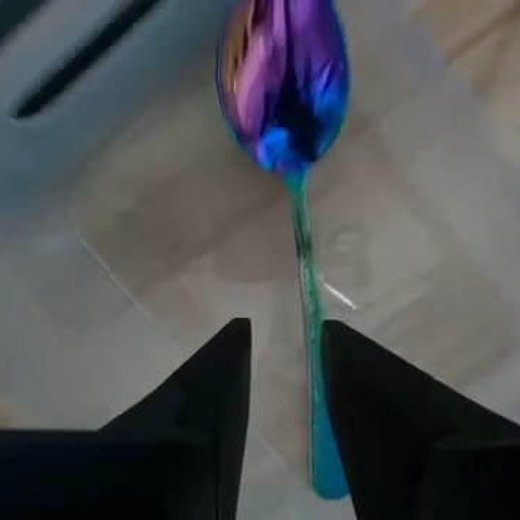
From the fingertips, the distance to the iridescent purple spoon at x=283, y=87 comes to 3.0 inches.
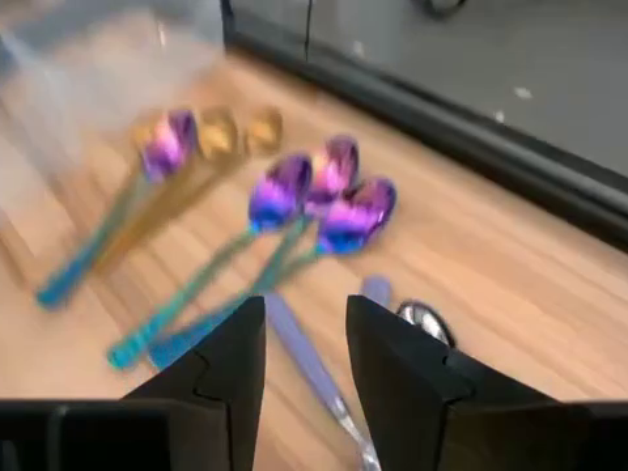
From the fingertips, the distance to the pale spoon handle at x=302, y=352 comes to 6.4 inches.
